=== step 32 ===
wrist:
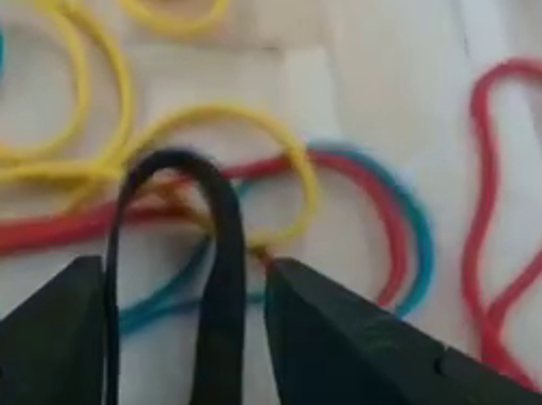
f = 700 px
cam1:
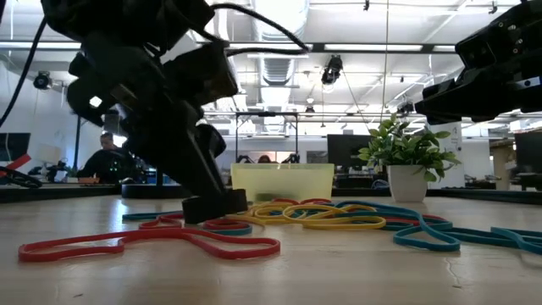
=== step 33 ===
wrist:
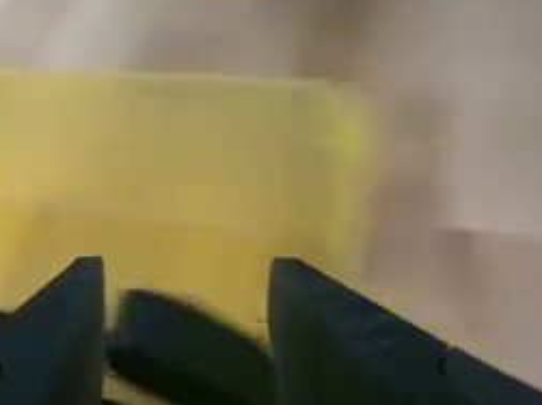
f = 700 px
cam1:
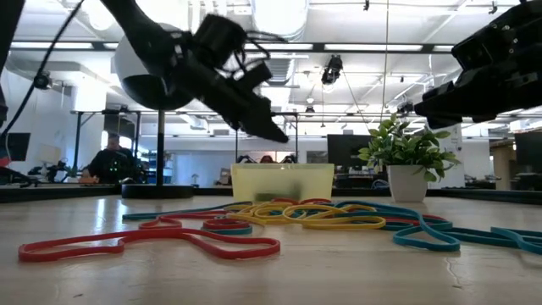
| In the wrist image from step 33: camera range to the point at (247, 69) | 28.9 centimetres |
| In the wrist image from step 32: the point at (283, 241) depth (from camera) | 13.4 centimetres |
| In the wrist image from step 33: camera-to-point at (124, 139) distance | 22.2 centimetres |
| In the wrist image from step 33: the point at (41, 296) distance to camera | 8.6 centimetres |
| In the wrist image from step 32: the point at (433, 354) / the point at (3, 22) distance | 9.6 centimetres |
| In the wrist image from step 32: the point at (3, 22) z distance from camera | 12.6 centimetres |
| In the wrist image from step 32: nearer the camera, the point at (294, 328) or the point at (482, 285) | the point at (294, 328) |
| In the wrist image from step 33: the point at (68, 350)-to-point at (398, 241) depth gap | 16.4 centimetres |
